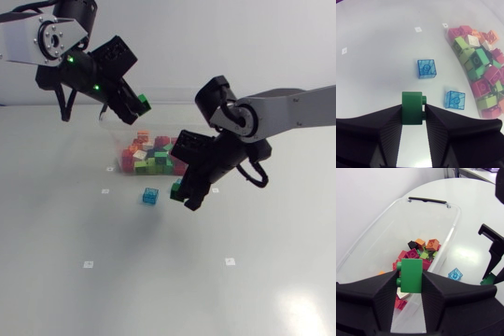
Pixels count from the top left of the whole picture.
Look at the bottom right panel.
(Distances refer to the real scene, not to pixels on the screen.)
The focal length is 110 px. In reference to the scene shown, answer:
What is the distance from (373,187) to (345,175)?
176 millimetres

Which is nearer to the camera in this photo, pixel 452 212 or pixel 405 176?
pixel 452 212

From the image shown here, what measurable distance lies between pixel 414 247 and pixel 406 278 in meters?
0.259

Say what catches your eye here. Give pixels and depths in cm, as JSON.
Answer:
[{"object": "upright green brick", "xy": [411, 276], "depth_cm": 9.7}, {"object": "container", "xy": [403, 223], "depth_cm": 32.0}]

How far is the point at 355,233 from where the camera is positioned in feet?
1.462

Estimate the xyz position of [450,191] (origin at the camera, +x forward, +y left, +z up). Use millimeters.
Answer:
(564, -200, 366)

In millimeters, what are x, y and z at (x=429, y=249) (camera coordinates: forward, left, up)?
(327, -30, 6)

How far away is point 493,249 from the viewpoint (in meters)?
0.160

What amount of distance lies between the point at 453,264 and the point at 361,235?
0.278m

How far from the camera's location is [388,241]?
0.290 meters

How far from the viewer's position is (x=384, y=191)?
1.672 feet

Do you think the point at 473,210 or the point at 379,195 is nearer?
the point at 473,210

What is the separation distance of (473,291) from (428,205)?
240 millimetres

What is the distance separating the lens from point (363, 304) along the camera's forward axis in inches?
1.49

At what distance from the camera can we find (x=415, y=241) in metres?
0.362

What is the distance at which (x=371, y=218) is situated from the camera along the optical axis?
0.507 metres

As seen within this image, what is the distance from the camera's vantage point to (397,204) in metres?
0.274

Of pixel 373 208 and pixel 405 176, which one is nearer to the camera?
pixel 373 208
